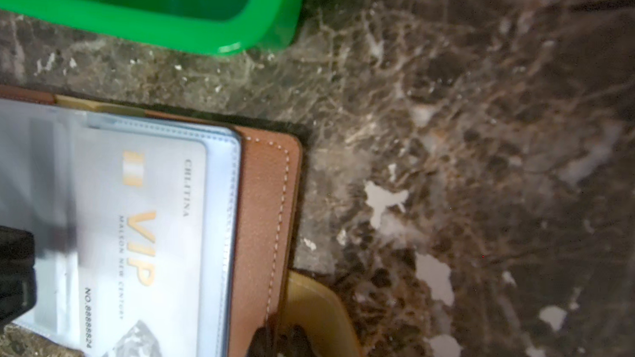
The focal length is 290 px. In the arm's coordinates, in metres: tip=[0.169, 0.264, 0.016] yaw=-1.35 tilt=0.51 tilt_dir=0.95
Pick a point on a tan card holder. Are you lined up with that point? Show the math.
Tan card holder: pixel (265, 212)
Going straight down, the gripper lands at: (279, 331)
Error right in the picture ≈ -0.001 m
Error up in the picture ≈ 0.040 m
Picture right, in the arm's axes = (cos(yaw), sin(yaw)) = (cos(-1.35), sin(-1.35)) = (0.219, -0.976)
Picture up, in the arm's axes = (-sin(yaw), cos(yaw)) = (0.976, 0.219)
Move = error right * picture right + error up * picture up = -0.001 * (0.219, -0.976) + 0.040 * (0.976, 0.219) = (0.039, 0.010) m
Goal = tip + move = (0.169, 0.264) + (0.039, 0.010) = (0.208, 0.274) m
Length of the move = sqrt(0.039^2 + 0.010^2) = 0.040 m
Lined up (within 0.02 m)? 0.040 >= 0.02, so no
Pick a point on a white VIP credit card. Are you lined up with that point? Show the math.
White VIP credit card: pixel (144, 249)
Going straight down, the gripper lands at: (279, 331)
Error right in the picture ≈ -0.045 m
Error up in the picture ≈ 0.027 m
Picture right, in the arm's axes = (cos(yaw), sin(yaw)) = (cos(-1.35), sin(-1.35)) = (0.219, -0.976)
Picture up, in the arm's axes = (-sin(yaw), cos(yaw)) = (0.976, 0.219)
Move = error right * picture right + error up * picture up = -0.045 * (0.219, -0.976) + 0.027 * (0.976, 0.219) = (0.016, 0.050) m
Goal = tip + move = (0.169, 0.264) + (0.016, 0.050) = (0.185, 0.314) m
Length of the move = sqrt(0.016^2 + 0.050^2) = 0.052 m
Lined up (within 0.02 m)? 0.052 >= 0.02, so no
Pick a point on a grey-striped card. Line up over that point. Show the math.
Grey-striped card: pixel (46, 178)
Going straight down, the gripper lands at: (279, 331)
Error right in the picture ≈ -0.092 m
Error up in the picture ≈ 0.048 m
Picture right, in the arm's axes = (cos(yaw), sin(yaw)) = (cos(-1.35), sin(-1.35)) = (0.219, -0.976)
Picture up, in the arm's axes = (-sin(yaw), cos(yaw)) = (0.976, 0.219)
Move = error right * picture right + error up * picture up = -0.092 * (0.219, -0.976) + 0.048 * (0.976, 0.219) = (0.027, 0.100) m
Goal = tip + move = (0.169, 0.264) + (0.027, 0.100) = (0.196, 0.364) m
Length of the move = sqrt(0.027^2 + 0.100^2) = 0.104 m
Lined up to begin with (within 0.02 m)? 0.104 >= 0.02, so no
